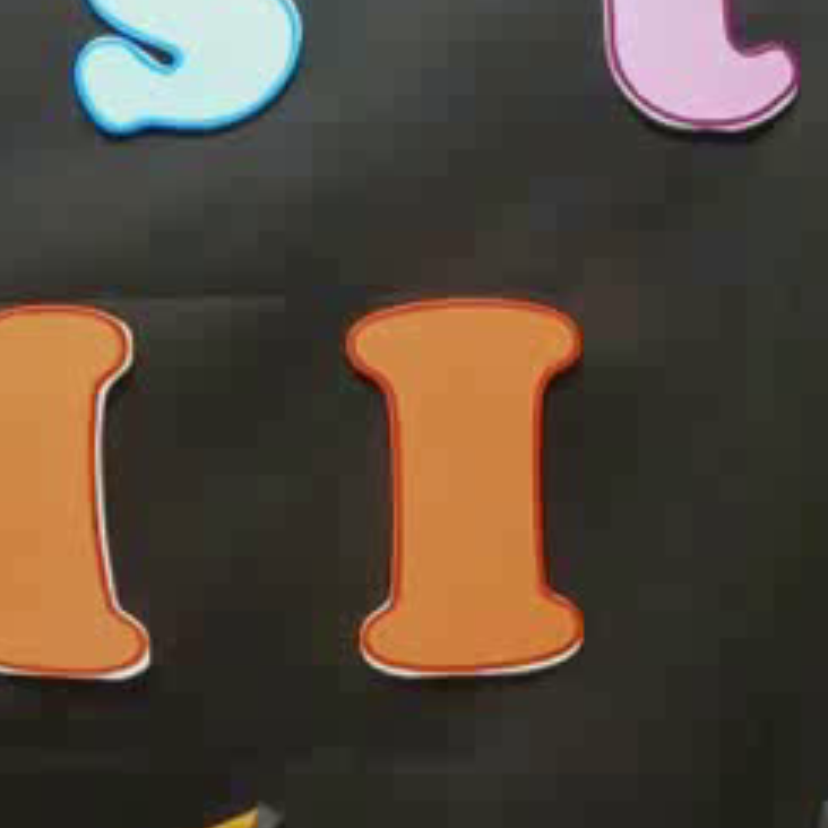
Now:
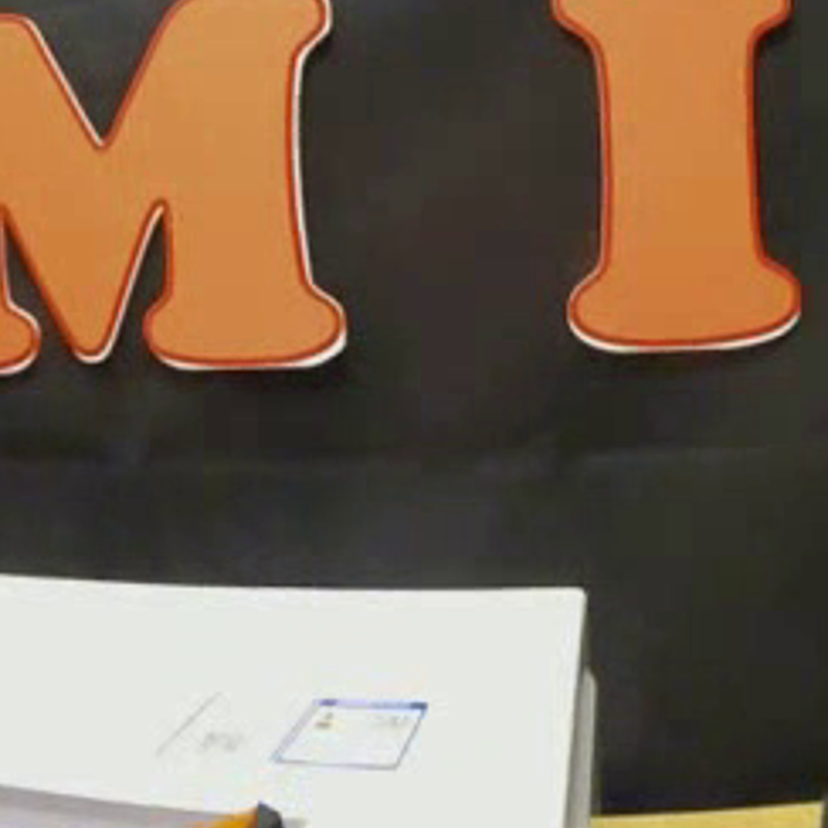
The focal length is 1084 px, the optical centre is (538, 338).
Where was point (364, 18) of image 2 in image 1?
[165, 350]
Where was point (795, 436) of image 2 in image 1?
[575, 749]
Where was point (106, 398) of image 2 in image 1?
out of view
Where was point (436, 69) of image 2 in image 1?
[233, 404]
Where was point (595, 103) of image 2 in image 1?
[387, 445]
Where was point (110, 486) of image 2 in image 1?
out of view
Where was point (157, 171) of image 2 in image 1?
out of view
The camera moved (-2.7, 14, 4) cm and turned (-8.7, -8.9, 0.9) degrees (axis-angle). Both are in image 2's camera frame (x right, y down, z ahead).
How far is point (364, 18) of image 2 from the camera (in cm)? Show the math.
Match in image 1: (165, 350)
Lens distortion: too large to triangulate
Depth by eye ≈ 69.5 cm
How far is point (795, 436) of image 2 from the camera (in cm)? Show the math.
Match in image 1: (575, 749)
Lens distortion: too large to triangulate
Depth by eye ≈ 68.8 cm
